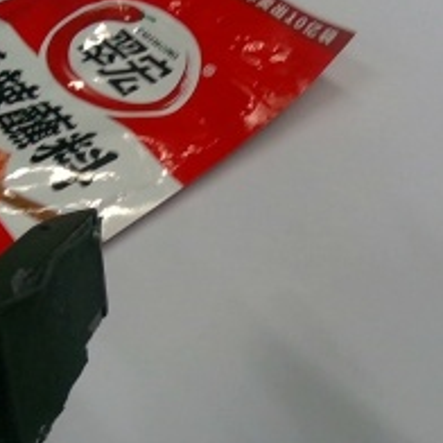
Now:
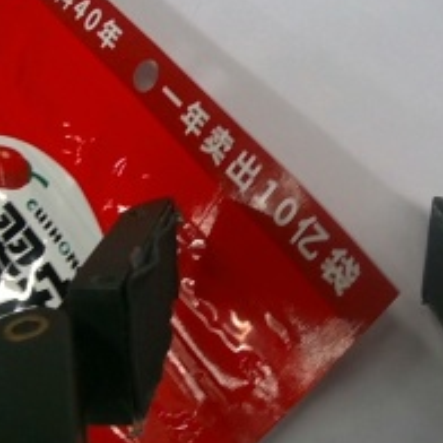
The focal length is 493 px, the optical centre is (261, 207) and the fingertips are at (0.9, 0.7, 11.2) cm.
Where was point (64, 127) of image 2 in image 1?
out of view
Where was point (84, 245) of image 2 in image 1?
[179, 45]
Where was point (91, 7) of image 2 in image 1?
out of view
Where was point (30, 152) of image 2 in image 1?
[144, 7]
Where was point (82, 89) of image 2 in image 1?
out of view
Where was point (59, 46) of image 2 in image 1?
out of view
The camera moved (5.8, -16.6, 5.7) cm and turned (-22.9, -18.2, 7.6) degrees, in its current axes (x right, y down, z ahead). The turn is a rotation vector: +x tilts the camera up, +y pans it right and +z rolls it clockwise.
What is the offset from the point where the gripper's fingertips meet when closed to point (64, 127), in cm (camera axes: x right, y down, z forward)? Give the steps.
Same point in image 1: out of view, so can't triangulate
Estimated depth: about 13.1 cm
Right of the camera = (x - centre x) * depth / focal length = (64 - 261) * 13.1 / 493 = -5.2 cm
Down from the camera = (y - centre y) * depth / focal length = (127 - 207) * 13.1 / 493 = -2.1 cm
From the fingertips = (right, down, depth) - fingertips = (-5.2, -2.1, 13.1) - (0.9, 0.7, 11.2) = (-6.1, -2.8, 1.9) cm
Between the fingers? no
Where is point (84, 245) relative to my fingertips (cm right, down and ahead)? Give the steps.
Same point in image 1: (179, 45)
Lens distortion: small
Corrected for the turn = (179, 45) rotated by (22.9, 18.2, -7.6) degrees = (297, -214)
Shift in y = -214 - 245 = -459 px
Pixels from centre = -214 - 207 = -421 px
Depth = (focal length * move down - pixels from centre * move ahead) / shift = (493 * (-16.6) - (-421) * 5.7) / (-459) = (-8183.8 - (-2399.7)) / (-459) = -5784.1 / (-459) = 12.6 cm
Right of the camera = (x - centre x) * depth / focal length = (84 - 261) * 12.6 / 493 = -4.5 cm
Down from the camera = (y - centre y) * depth / focal length = (245 - 207) * 12.6 / 493 = 1.0 cm
From the fingertips = (right, down, depth) - fingertips = (-4.5, 1.0, 12.6) - (0.9, 0.7, 11.2) = (-5.4, 0.3, 1.4) cm
Between the fingers? no
